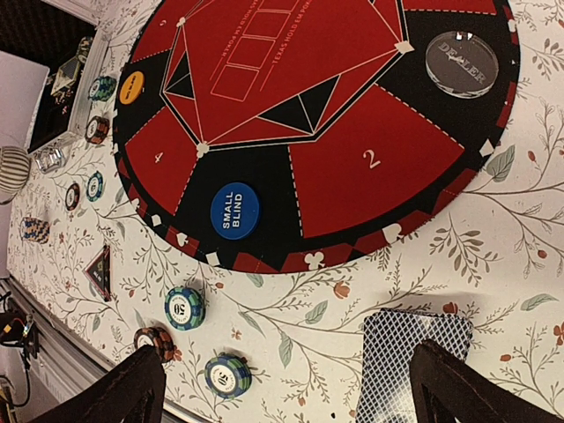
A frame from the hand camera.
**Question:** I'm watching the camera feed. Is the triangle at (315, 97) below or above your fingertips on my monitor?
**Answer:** above

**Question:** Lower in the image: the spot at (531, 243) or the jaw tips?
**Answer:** the jaw tips

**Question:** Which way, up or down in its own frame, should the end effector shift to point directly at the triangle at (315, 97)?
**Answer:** up

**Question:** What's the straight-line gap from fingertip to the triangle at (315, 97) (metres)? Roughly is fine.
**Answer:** 0.21

